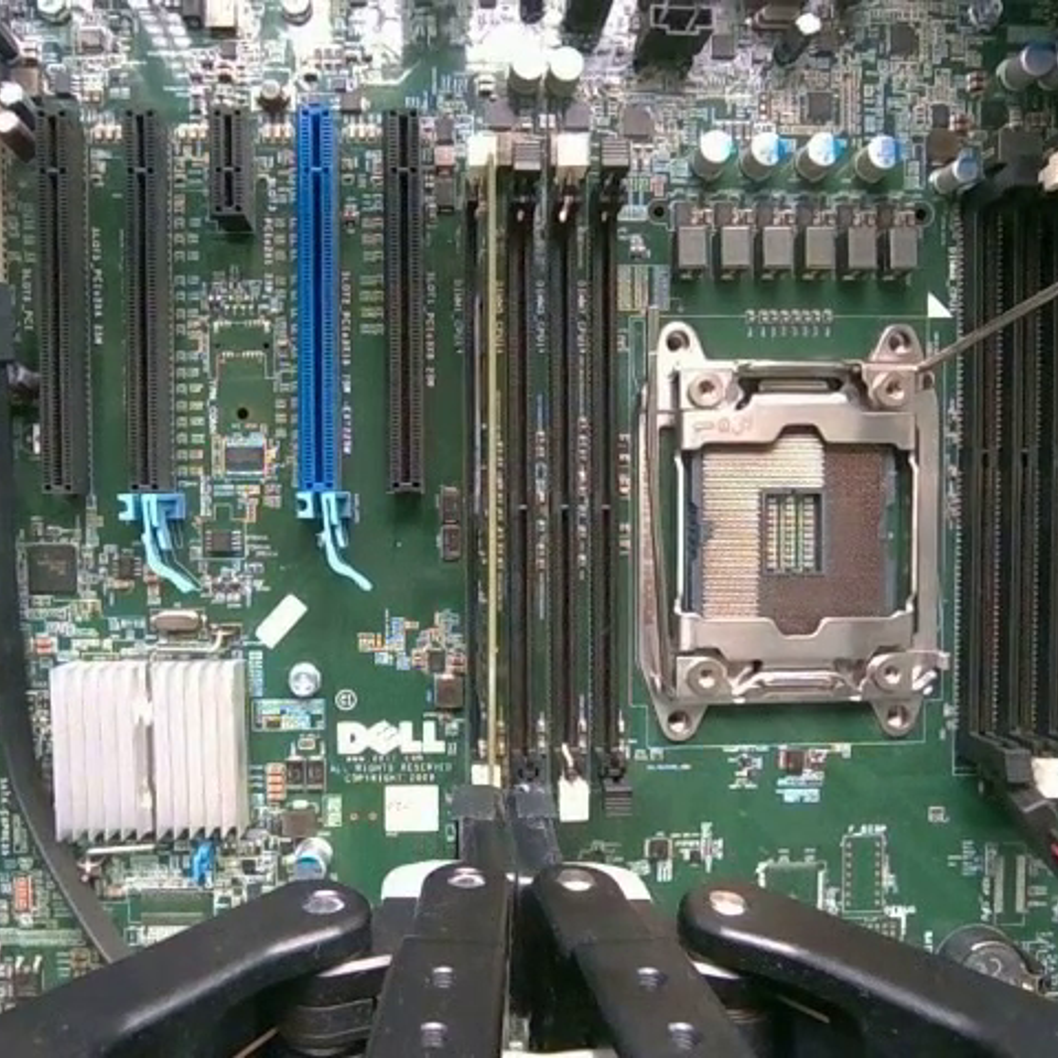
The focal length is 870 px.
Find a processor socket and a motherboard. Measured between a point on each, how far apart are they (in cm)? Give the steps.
Processor socket: pixel (787, 474), depth ≈ 21.3 cm
Motherboard: pixel (488, 419), depth ≈ 21.3 cm
Offset across the image ≈ 7.5 cm
Depth offset = 21.3 − 21.3 = 0.0 cm
Distance = √(offset across the image² + depth offset²) = √(7.5² + 0.0²) = 7.5 cm
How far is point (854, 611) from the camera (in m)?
0.21
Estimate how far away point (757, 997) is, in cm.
9.4
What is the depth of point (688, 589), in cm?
21.3
